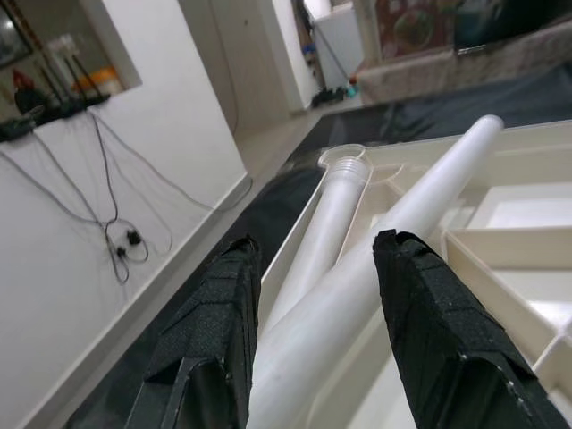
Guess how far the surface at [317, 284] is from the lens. 0.190 metres
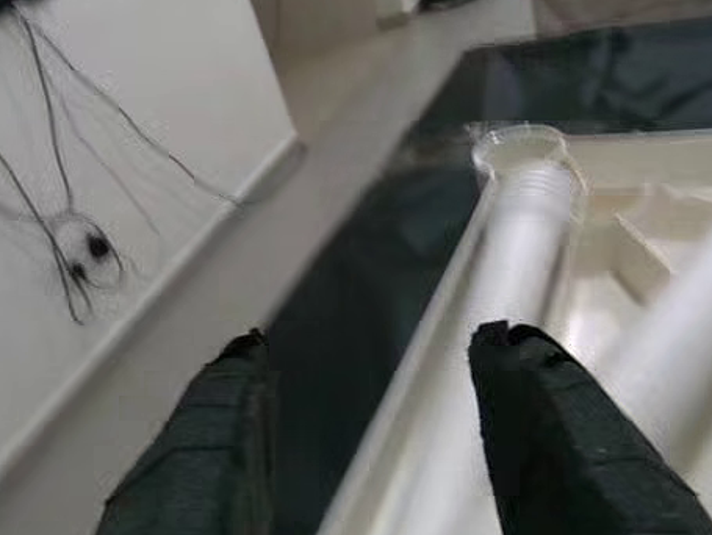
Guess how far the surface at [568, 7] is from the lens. 0.901 metres
